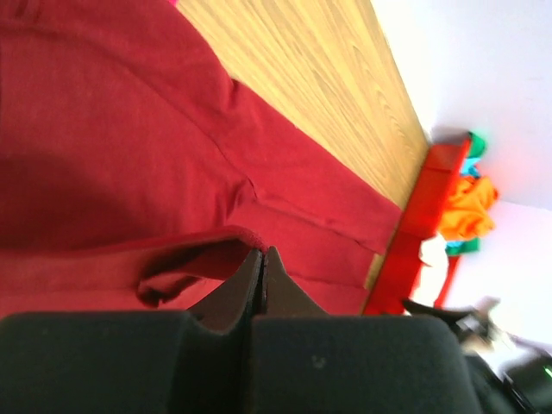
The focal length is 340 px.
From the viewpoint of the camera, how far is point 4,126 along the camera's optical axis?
7.50 inches

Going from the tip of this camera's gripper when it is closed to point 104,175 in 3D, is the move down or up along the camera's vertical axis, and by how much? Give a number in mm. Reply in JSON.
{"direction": "up", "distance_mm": 44}

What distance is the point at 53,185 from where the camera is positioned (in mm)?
216

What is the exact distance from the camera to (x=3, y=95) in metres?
0.187

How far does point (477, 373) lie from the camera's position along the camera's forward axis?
44.7 centimetres

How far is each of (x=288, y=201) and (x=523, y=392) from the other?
0.387 meters

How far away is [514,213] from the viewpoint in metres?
0.818

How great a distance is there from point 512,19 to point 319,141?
279 mm

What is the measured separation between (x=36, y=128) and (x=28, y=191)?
40 millimetres

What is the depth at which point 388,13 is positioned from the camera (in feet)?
1.535

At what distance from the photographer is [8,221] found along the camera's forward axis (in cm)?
20.3

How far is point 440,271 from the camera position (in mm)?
778

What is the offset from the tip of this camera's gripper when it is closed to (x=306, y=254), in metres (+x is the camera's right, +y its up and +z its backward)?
(0.045, -0.040, -0.312)

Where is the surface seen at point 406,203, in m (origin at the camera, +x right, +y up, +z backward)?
(0.263, 0.015, -0.689)

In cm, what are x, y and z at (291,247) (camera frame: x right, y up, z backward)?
(1.6, -4.6, -43.0)

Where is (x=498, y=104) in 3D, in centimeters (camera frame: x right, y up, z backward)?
(36.2, 17.5, -55.0)

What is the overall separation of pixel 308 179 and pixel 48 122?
0.278m

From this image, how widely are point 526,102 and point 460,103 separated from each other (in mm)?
99

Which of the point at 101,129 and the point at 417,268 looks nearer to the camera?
the point at 101,129

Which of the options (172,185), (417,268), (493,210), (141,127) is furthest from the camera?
(493,210)

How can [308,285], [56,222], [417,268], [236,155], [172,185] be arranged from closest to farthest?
[56,222] → [172,185] → [236,155] → [308,285] → [417,268]

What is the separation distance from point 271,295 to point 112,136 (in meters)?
0.196

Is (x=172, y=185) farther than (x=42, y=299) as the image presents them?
Yes

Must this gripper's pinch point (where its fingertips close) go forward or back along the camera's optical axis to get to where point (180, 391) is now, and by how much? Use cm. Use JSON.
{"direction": "back", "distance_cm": 11.1}

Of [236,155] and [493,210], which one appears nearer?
[236,155]

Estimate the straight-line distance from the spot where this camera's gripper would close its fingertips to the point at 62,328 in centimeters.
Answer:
11.7

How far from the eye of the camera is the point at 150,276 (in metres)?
0.255
